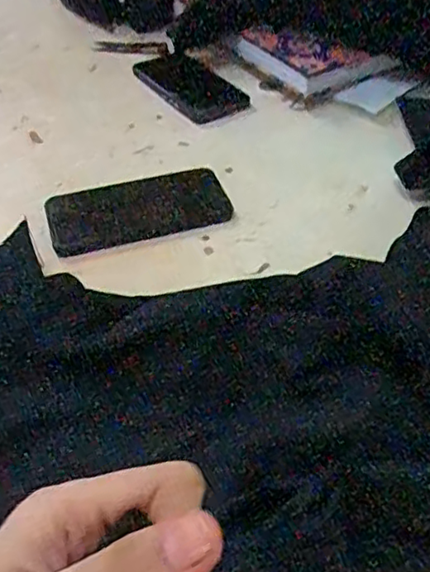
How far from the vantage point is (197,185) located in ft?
1.96

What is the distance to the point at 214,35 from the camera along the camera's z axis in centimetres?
78.7

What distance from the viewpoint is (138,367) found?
416 mm

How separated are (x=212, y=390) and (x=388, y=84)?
47.7cm

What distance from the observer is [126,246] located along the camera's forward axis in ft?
1.79

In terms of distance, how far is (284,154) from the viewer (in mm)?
659

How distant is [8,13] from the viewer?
2.985 ft

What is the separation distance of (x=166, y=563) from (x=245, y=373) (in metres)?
0.24

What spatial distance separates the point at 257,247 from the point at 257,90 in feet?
0.91

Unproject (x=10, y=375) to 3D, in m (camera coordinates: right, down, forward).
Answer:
(-0.139, 0.061, 0.424)

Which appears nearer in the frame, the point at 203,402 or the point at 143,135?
the point at 203,402

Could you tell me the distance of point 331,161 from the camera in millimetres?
643

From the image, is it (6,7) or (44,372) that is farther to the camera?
(6,7)

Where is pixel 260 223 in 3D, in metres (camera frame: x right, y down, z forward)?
(0.041, -0.057, 0.570)

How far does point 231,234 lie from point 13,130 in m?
0.29

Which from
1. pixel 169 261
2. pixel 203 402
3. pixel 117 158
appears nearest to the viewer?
pixel 203 402

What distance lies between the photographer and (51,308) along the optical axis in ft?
1.49

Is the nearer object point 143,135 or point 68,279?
point 68,279

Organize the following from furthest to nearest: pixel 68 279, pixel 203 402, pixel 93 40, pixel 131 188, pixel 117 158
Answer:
pixel 93 40 > pixel 117 158 > pixel 131 188 > pixel 68 279 > pixel 203 402

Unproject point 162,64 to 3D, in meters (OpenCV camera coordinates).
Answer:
(-0.065, -0.274, 0.767)

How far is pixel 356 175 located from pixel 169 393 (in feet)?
1.08

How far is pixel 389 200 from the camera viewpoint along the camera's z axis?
1.920 ft

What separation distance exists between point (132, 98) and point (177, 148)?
0.10m
